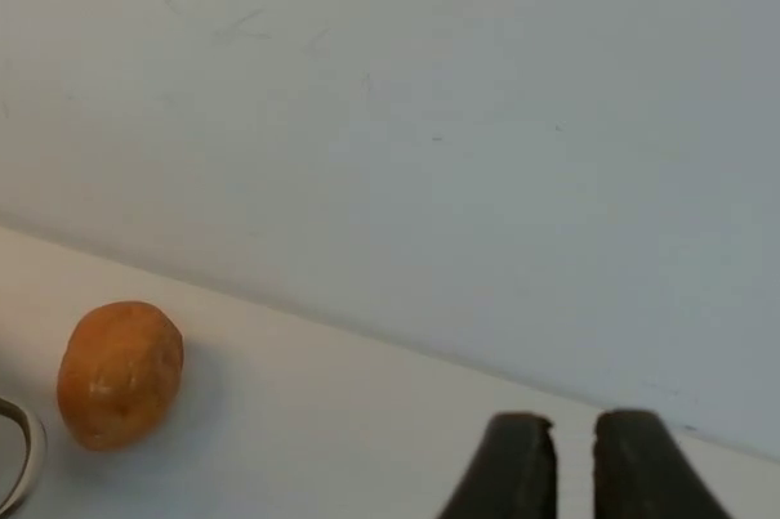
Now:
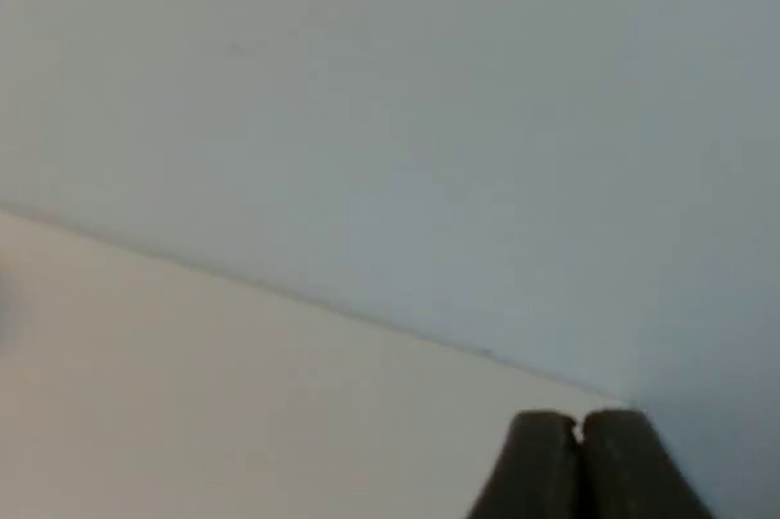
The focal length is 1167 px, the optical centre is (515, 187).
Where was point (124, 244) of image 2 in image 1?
[340, 328]
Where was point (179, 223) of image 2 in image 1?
[390, 310]
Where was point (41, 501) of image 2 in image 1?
out of view
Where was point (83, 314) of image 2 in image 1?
[304, 401]
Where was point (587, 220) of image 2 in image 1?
out of view
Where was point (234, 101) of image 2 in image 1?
[440, 198]
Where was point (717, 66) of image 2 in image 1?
out of view
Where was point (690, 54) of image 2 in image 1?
out of view
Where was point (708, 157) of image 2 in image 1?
out of view
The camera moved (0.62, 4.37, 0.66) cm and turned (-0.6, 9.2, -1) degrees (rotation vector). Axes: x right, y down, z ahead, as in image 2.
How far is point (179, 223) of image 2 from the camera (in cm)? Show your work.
Match in image 1: (390, 310)
Lens distortion: small
Corrected for the turn = (390, 310) rotated by (0.6, -9.2, 1) degrees = (194, 297)
Parallax in y = 297 - 223 = 74 px
Pixels from centre = 297 - 187 = 110 px
Depth = (focal length * move down - pixels from centre * move ahead) / parallax = (1167 * 4.37 - 110 * 0.66) / 74 = (5099.79 - 72.6) / 74 = 5027.19 / 74 = 67.9 cm
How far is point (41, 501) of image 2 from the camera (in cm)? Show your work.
Match in image 1: out of view, so can't triangulate
Depth by eye: about 53.6 cm
